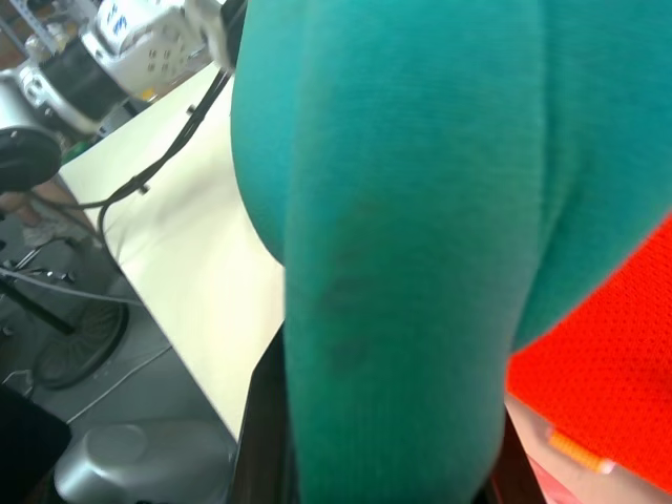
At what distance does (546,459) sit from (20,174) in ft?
1.19

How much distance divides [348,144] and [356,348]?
0.089 feet

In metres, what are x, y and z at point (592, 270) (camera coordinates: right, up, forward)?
(0.039, -0.003, 0.060)

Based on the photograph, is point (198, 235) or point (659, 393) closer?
point (659, 393)

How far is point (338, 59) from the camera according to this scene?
0.06 meters

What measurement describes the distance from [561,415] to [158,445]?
380mm

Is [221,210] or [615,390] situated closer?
[615,390]

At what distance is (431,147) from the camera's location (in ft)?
0.17

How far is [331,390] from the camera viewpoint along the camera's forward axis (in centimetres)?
5.6

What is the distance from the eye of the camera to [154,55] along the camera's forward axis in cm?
28.4

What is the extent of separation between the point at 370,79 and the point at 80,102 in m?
0.32

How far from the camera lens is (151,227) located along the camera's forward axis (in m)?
0.41

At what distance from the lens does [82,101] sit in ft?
0.97

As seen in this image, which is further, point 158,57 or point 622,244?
point 158,57

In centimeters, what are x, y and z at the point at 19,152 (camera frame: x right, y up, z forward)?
(-21.6, 6.9, 28.4)

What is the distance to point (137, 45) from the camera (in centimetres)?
27.5

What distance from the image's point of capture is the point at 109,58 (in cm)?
28.0

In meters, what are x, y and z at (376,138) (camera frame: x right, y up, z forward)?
(0.006, 0.015, 0.054)

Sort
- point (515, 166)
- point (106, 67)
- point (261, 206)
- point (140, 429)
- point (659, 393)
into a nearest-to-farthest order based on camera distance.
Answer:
point (515, 166)
point (261, 206)
point (659, 393)
point (106, 67)
point (140, 429)

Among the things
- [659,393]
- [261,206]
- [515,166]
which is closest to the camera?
[515,166]

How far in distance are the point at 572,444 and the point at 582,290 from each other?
0.419 feet

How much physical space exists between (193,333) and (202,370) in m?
0.03

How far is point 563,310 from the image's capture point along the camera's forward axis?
2.52 inches
